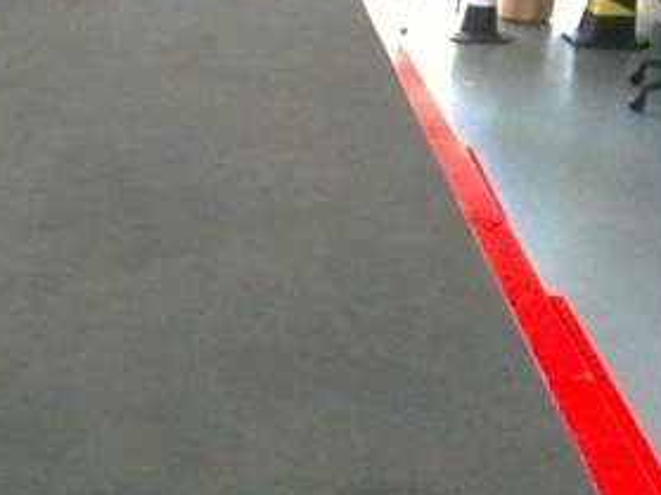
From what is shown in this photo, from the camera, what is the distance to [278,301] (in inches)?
23.38

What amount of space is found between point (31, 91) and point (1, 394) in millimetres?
545

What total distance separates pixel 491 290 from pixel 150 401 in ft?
0.81

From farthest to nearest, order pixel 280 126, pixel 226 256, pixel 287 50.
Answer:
pixel 287 50 > pixel 280 126 > pixel 226 256

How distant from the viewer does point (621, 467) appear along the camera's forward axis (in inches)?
18.54

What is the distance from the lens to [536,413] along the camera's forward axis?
503 millimetres

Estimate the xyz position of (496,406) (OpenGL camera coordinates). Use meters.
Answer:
(0.086, -0.084, -0.506)

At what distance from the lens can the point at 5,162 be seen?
0.79 metres

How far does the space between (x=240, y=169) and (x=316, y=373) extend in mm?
311

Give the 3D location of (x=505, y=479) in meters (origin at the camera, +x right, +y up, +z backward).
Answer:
(0.082, -0.110, -0.451)

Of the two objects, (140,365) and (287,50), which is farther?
(287,50)

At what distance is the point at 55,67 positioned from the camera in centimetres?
103.2

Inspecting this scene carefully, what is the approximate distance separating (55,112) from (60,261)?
0.32 m

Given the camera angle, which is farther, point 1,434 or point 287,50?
point 287,50

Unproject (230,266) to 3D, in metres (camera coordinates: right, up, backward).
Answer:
(-0.067, -0.013, -0.635)

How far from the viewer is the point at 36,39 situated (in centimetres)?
113.0

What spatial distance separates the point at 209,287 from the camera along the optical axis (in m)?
0.61

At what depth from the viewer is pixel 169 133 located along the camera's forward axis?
866 millimetres

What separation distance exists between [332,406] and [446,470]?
0.235ft

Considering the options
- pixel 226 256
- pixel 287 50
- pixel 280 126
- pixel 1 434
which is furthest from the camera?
pixel 287 50

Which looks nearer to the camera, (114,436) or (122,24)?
(114,436)

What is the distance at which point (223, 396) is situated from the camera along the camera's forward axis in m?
0.50

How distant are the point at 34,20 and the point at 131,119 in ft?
1.35
